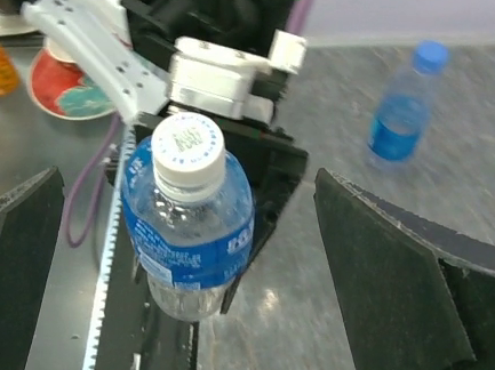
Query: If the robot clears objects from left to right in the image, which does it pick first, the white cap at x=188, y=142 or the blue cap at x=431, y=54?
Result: The white cap.
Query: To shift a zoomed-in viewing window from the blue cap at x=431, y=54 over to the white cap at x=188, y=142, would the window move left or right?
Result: Left.
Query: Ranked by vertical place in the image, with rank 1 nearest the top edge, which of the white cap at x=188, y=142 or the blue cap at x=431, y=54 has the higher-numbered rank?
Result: The white cap.
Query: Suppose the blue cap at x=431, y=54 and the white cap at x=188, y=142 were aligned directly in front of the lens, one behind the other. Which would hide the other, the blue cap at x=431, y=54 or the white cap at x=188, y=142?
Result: The white cap.
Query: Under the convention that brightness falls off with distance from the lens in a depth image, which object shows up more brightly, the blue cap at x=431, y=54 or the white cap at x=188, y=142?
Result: The white cap.
